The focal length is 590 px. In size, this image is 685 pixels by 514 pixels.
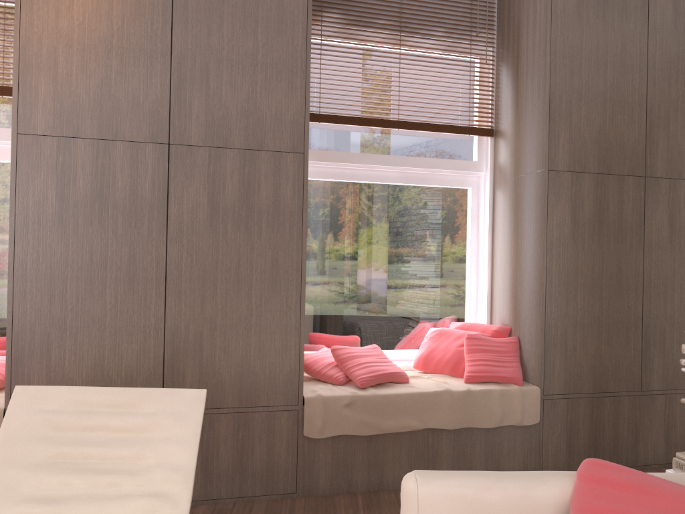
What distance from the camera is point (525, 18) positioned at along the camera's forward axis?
146 inches

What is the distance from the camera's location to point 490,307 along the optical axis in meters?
4.05

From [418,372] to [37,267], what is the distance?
7.41 feet

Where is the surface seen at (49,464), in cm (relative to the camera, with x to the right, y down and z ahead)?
(-101, 71, 204)

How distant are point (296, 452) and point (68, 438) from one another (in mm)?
1292

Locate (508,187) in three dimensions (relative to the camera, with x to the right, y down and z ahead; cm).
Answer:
(108, -46, 386)

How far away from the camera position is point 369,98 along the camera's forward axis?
12.5ft

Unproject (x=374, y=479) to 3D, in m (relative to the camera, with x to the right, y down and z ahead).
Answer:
(0.17, 1.20, 3.21)

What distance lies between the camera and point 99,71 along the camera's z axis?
2851mm

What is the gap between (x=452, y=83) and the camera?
3.94 m

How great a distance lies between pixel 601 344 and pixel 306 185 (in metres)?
2.01

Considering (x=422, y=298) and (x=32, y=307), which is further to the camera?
(x=422, y=298)

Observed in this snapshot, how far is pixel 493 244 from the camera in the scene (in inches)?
159

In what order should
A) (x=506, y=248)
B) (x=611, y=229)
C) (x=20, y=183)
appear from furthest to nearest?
(x=506, y=248) → (x=611, y=229) → (x=20, y=183)

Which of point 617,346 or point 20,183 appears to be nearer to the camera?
point 20,183

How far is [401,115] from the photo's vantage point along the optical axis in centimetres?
394

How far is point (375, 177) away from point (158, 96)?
1.54 meters

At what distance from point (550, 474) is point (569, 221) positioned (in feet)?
7.89

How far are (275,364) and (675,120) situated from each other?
9.43 ft

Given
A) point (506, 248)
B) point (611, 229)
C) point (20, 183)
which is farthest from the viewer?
point (506, 248)

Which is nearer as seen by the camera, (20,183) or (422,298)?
(20,183)

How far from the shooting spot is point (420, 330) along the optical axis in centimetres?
404

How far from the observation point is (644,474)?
4.23ft
